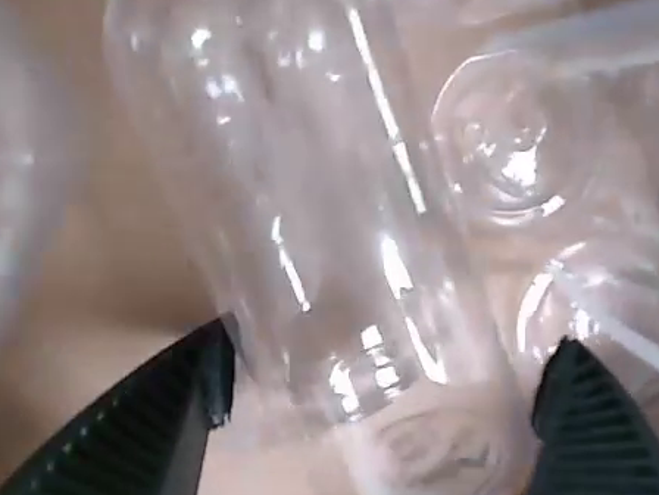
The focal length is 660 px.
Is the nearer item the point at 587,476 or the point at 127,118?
the point at 587,476

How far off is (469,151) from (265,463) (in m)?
0.08

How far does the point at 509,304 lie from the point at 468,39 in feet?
0.19

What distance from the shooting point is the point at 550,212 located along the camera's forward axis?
5.91 inches

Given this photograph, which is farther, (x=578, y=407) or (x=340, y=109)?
(x=340, y=109)

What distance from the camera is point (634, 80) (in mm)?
150

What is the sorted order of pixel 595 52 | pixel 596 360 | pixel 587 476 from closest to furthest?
pixel 587 476, pixel 596 360, pixel 595 52

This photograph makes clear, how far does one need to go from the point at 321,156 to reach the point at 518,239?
49 mm

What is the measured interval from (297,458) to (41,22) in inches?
4.03

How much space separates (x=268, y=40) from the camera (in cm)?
12.9

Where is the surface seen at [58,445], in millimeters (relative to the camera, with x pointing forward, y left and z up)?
(94, 40, -29)

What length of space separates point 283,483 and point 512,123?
3.67 inches

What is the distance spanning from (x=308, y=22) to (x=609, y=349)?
0.327 ft

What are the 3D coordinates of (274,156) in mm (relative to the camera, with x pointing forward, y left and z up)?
(131, 11, 18)

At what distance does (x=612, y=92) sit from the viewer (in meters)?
0.15

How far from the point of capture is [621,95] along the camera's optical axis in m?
0.15

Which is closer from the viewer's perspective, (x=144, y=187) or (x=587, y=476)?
(x=587, y=476)

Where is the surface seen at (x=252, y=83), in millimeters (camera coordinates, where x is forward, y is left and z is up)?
(129, 15, 32)

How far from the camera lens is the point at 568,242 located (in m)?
0.15

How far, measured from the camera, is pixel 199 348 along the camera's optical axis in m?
0.12

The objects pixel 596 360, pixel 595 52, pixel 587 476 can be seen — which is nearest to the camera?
pixel 587 476

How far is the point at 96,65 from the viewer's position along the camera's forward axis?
0.414 feet

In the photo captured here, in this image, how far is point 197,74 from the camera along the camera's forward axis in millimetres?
127
